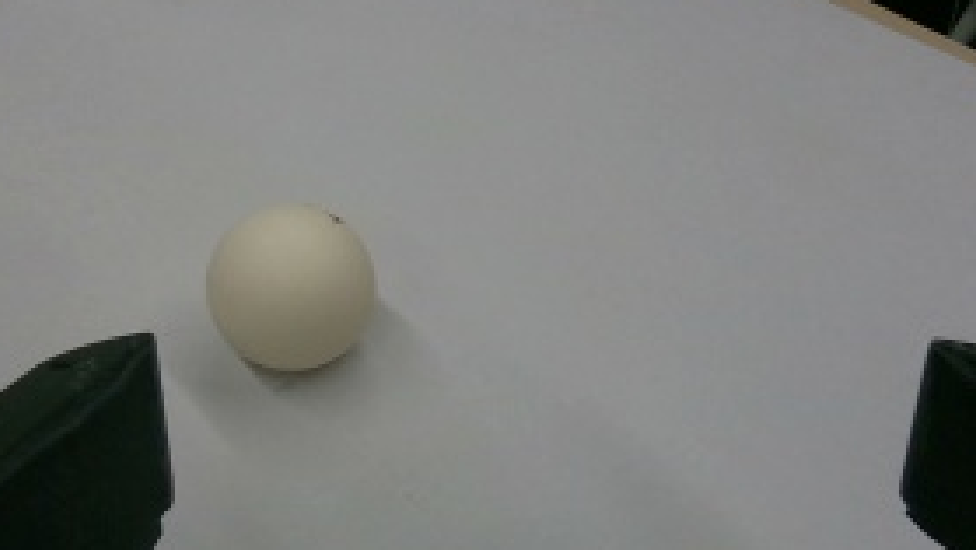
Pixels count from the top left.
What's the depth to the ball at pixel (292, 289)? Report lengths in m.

about 0.167 m

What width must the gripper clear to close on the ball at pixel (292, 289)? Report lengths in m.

about 0.038 m

